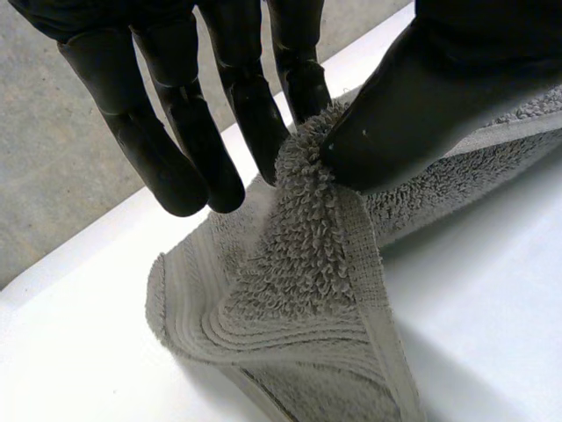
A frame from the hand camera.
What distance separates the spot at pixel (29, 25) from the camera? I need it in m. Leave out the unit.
0.497
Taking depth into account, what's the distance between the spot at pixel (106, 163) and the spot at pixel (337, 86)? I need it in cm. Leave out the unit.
41.4
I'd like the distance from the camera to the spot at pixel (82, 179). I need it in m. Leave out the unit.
0.588
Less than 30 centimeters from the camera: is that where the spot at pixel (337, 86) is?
No.
